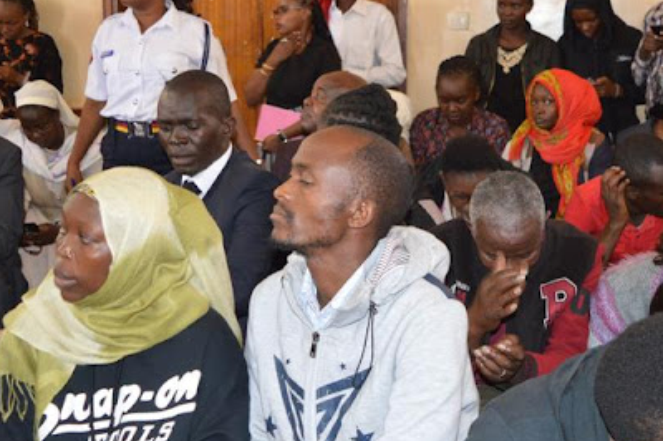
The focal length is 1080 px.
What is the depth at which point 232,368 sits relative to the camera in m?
2.06

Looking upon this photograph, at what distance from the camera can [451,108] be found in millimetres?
4615

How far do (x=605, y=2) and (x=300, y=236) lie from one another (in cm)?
405

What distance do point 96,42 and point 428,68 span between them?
8.59ft

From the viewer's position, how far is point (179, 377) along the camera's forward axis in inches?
79.1

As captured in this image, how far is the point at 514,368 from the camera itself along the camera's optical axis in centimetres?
249

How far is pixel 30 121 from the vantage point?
16.1 ft

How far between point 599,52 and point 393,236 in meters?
3.78

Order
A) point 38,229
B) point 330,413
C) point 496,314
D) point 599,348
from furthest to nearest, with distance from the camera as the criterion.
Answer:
point 38,229 > point 496,314 > point 330,413 > point 599,348

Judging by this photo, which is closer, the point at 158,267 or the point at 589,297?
the point at 158,267

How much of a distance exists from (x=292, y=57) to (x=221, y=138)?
1966 millimetres

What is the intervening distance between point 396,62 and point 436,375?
4.19 metres

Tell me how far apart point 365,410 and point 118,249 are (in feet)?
1.74

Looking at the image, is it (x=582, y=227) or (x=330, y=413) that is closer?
(x=330, y=413)

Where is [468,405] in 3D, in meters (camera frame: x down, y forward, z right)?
(0.35, 2.04, 0.26)

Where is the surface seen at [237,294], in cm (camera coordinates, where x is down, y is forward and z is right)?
(21, 307, -26)

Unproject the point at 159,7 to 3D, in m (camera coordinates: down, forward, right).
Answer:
(-0.89, 4.65, -0.71)

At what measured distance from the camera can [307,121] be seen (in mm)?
4114

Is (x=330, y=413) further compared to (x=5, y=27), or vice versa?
(x=5, y=27)

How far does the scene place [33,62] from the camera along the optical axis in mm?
6568

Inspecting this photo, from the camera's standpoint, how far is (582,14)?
217 inches

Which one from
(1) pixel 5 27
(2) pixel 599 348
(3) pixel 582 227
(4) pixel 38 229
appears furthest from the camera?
(1) pixel 5 27

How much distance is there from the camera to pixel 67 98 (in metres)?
7.22
